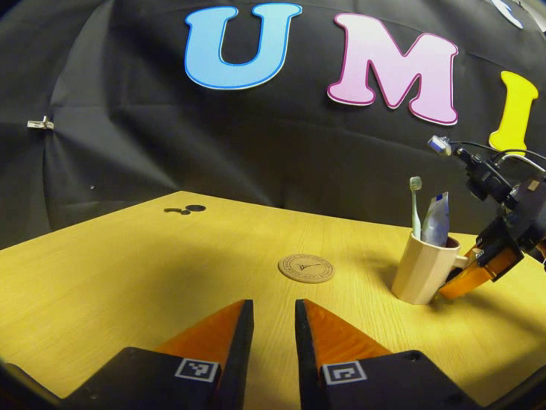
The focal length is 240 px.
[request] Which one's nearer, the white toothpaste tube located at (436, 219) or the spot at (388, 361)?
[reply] The nearer one is the spot at (388, 361).
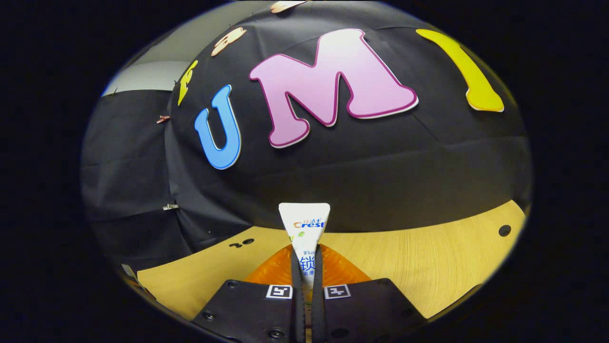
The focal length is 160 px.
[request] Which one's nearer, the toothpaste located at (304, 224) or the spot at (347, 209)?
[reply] The nearer one is the toothpaste located at (304, 224).
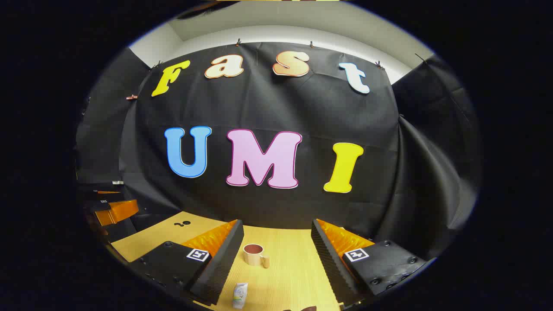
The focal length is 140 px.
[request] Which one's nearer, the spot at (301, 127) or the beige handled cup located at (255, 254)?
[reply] The nearer one is the beige handled cup located at (255, 254).
